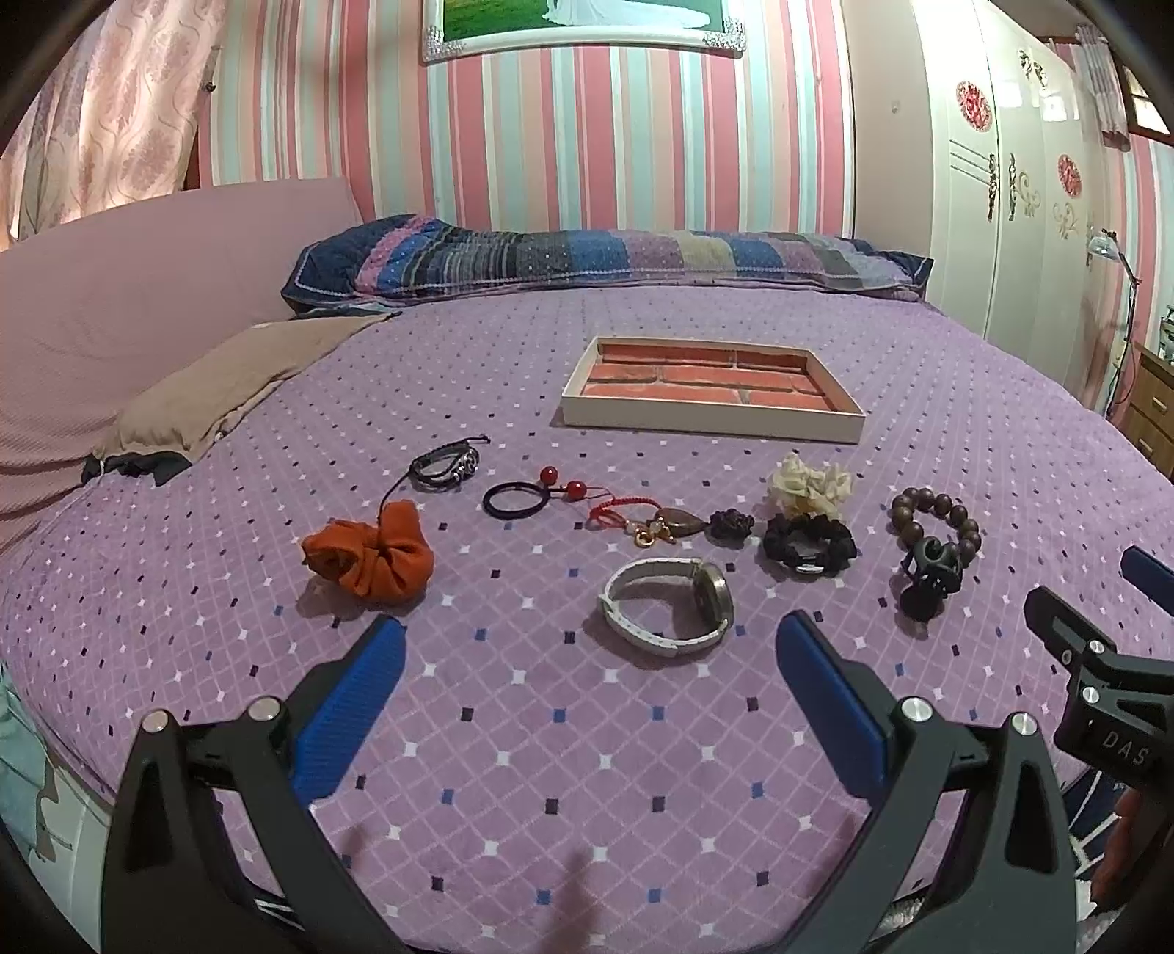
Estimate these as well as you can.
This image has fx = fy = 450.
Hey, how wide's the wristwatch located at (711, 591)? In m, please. It's about 0.076 m across.
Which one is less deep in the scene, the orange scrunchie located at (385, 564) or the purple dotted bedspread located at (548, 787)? The purple dotted bedspread.
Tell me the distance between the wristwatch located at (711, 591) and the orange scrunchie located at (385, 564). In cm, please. Looks like 20.1 cm.
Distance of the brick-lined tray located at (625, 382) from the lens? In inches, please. 23.0 in or so.
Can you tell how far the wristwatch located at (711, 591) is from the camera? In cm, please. 24.6 cm or so.
